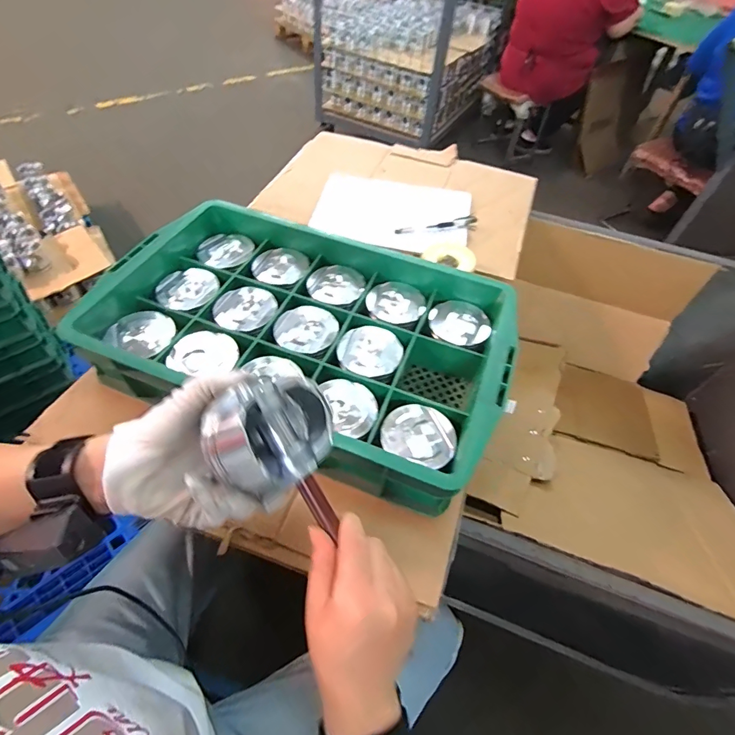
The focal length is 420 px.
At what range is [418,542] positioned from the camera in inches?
17.91

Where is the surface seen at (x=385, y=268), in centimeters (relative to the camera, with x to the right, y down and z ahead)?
(2.6, -14.8, 62.4)

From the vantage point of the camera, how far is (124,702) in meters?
0.28

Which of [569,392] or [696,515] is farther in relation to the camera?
[569,392]

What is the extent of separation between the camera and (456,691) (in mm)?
1068

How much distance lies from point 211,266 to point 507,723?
3.764ft

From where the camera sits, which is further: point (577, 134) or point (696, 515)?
point (577, 134)

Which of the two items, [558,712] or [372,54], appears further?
[372,54]

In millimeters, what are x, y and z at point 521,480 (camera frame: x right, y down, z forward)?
(272, 200, 736)

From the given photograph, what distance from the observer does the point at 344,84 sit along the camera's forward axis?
2.15m

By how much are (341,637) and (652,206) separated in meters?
2.38

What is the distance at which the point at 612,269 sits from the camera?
87.6 centimetres

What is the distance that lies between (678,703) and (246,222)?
41.89 inches

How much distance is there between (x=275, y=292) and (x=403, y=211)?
0.35 meters

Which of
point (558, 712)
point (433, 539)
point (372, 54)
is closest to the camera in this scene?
point (433, 539)

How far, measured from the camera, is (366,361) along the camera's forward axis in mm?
533

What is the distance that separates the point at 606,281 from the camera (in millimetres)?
896

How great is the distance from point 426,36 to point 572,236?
1.85m

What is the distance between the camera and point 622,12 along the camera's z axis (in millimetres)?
1844

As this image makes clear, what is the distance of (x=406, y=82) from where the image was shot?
200.3cm

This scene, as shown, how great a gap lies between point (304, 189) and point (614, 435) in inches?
32.99

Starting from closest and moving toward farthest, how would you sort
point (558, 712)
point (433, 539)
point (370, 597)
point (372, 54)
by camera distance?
point (370, 597)
point (433, 539)
point (558, 712)
point (372, 54)

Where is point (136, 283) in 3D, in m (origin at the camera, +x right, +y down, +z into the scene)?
(-0.314, -0.114, 0.565)
